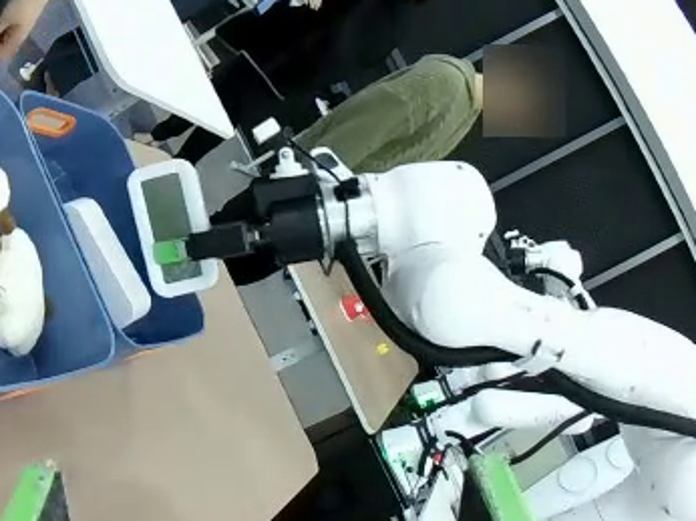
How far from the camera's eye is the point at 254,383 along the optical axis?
1.078m

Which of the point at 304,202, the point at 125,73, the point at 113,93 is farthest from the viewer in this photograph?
the point at 113,93

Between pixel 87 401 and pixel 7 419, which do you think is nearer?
pixel 7 419

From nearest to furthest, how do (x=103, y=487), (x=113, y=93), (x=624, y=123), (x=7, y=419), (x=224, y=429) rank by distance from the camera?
(x=7, y=419), (x=103, y=487), (x=224, y=429), (x=113, y=93), (x=624, y=123)

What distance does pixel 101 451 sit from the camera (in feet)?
2.133

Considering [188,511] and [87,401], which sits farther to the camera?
[188,511]

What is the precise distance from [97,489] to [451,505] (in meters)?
1.902

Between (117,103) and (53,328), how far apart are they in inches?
36.64

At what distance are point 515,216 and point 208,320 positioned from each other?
144.69 inches

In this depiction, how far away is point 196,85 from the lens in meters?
1.653

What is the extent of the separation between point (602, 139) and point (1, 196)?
4.186 m

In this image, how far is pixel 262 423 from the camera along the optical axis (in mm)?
1025

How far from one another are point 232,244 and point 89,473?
0.255 meters

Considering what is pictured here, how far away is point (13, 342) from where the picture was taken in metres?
0.561

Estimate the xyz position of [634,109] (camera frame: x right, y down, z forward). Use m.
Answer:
(1.709, -0.891, 4.054)

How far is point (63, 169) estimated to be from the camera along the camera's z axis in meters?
0.808

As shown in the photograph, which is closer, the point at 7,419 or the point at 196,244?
the point at 7,419

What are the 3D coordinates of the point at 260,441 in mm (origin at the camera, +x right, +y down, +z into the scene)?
(-120, 254, 996)

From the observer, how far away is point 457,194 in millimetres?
690

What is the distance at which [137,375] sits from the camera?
0.779 metres

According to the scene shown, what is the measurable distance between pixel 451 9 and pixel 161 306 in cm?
390.4

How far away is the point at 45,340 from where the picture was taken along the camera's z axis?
1.970 feet

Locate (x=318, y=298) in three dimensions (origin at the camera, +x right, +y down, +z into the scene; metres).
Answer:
(-0.086, 0.113, 2.169)
